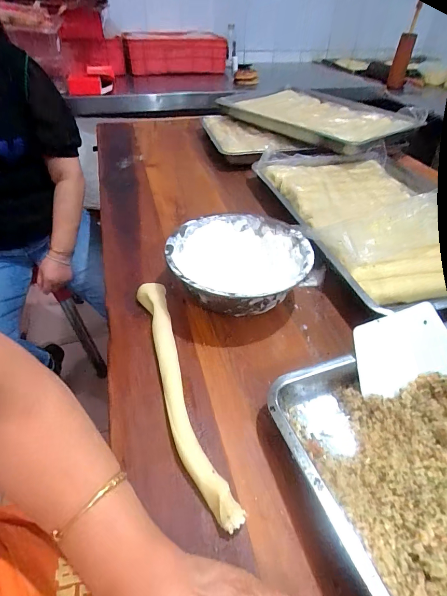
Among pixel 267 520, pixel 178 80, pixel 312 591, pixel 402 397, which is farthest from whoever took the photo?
pixel 178 80

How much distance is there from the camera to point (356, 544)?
27.3 centimetres

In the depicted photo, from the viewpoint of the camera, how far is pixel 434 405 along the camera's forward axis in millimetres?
406

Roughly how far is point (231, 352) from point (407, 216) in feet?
1.437

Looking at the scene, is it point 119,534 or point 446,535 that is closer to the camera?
point 119,534

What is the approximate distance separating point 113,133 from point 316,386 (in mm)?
1096

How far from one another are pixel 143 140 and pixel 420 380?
1.057 metres

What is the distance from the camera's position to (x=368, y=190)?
0.791 m

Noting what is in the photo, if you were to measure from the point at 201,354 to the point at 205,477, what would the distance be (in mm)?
173

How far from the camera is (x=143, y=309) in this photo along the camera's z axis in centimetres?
54.6

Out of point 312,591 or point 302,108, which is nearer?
point 312,591

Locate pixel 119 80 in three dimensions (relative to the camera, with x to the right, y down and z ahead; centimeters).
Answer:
(-47.5, -98.9, 154.8)

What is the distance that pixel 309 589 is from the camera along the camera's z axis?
11.39 inches

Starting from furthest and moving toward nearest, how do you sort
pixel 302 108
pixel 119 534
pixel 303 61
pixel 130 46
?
pixel 303 61 → pixel 130 46 → pixel 302 108 → pixel 119 534

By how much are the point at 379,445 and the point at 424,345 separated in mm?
153

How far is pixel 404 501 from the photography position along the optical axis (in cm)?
32.5

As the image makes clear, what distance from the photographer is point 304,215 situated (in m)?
0.716

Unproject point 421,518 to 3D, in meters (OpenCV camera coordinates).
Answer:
(0.185, 0.206, 0.318)

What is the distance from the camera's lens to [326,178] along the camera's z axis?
32.23 inches

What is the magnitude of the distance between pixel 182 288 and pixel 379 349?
31.9 cm

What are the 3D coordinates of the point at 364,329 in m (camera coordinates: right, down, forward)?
(0.176, 0.039, 0.425)

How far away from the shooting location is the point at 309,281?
1.951 ft

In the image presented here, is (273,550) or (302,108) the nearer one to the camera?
(273,550)
